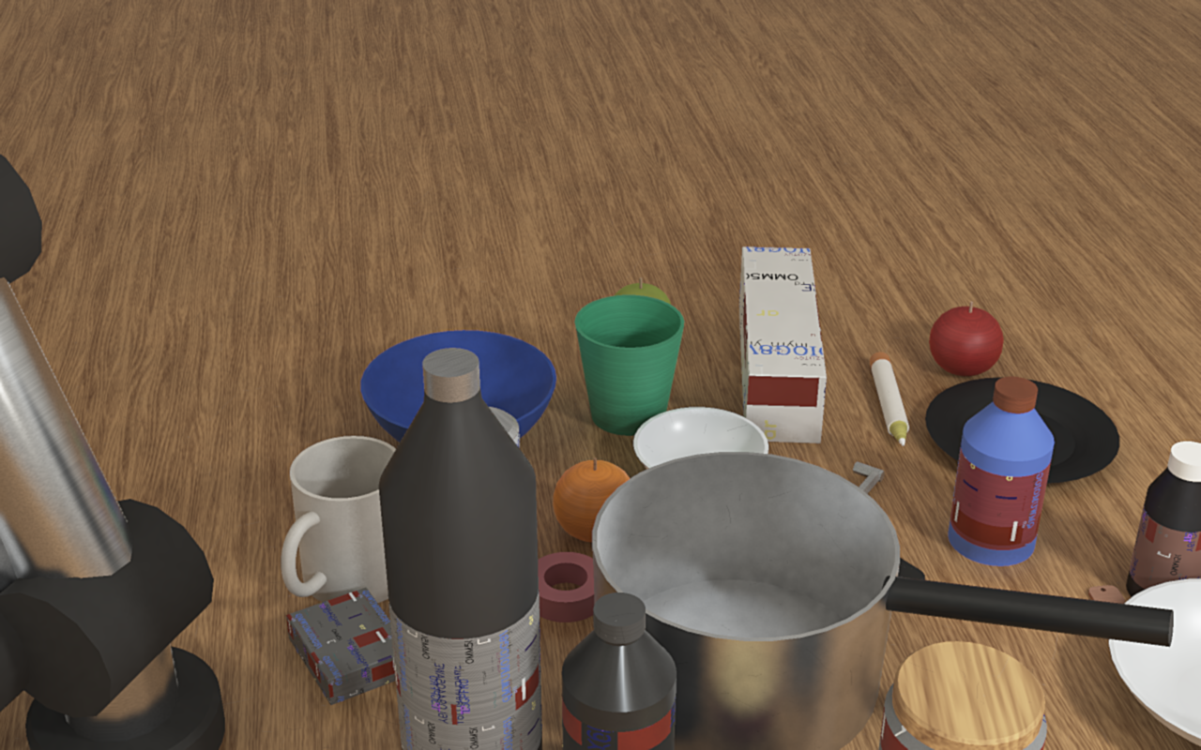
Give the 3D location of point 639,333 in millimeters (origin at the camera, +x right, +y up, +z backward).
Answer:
(34, 36, -1373)

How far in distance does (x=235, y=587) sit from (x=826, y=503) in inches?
17.21

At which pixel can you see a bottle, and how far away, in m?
(618, 683), 0.914 m

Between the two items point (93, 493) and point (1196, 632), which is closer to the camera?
point (93, 493)

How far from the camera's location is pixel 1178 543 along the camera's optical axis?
112.1 cm

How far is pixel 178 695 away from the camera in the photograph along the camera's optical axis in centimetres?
102.9

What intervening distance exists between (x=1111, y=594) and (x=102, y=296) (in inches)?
38.15

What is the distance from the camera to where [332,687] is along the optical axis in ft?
3.493

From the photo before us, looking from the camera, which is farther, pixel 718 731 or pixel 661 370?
pixel 661 370

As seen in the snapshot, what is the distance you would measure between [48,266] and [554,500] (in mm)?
684

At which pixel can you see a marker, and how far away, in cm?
[889, 397], 136.7 cm

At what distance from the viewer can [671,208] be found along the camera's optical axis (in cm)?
171.7

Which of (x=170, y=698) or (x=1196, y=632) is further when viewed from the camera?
(x=1196, y=632)

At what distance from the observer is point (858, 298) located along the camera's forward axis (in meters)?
1.549

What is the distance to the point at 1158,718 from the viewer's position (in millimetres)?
1020

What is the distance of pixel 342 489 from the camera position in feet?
3.921

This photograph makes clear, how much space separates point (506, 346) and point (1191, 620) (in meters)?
0.594

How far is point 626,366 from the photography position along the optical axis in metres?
1.297

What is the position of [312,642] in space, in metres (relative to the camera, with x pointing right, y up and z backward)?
(-0.197, -0.183, -1.091)
